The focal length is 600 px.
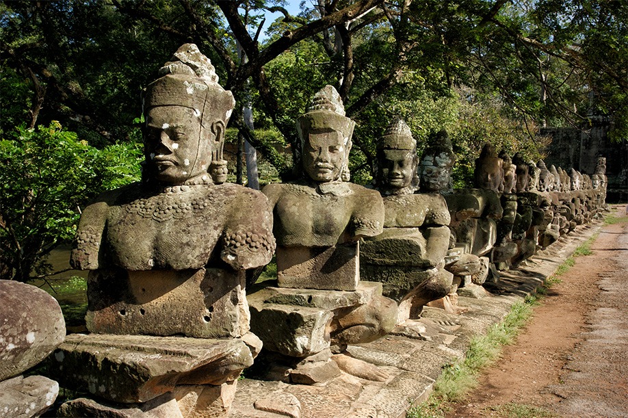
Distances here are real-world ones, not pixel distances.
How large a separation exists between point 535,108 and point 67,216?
27.9 feet

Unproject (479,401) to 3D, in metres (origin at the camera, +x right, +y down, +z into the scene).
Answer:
(1.45, 1.68, 5.28)

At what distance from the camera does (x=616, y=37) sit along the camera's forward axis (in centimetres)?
930

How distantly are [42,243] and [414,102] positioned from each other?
10.6m

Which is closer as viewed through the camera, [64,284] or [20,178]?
[20,178]

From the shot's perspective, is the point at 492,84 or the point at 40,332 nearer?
the point at 40,332

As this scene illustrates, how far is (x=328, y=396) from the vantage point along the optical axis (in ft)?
14.6

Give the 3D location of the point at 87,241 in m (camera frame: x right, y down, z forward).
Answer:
(-1.27, 0.18, 3.40)

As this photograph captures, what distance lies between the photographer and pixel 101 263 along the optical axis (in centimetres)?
345

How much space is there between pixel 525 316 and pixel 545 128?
2992cm

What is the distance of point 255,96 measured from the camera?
11.6 meters

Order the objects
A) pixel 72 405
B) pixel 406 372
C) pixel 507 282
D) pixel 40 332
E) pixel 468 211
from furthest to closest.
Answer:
pixel 507 282 → pixel 468 211 → pixel 406 372 → pixel 72 405 → pixel 40 332

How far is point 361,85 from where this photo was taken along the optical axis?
1360cm

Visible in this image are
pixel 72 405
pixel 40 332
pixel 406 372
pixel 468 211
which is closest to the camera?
pixel 40 332

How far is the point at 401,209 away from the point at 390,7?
7374 millimetres

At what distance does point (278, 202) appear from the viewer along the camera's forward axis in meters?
4.66

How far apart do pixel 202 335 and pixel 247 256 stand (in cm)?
54

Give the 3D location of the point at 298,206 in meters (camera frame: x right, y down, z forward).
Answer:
(-0.12, -0.02, 4.61)

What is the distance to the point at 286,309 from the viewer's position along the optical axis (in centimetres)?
444

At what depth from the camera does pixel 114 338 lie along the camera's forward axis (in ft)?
11.0

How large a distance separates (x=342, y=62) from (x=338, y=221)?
724 centimetres

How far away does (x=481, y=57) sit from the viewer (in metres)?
11.1

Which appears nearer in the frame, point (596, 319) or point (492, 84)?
point (596, 319)
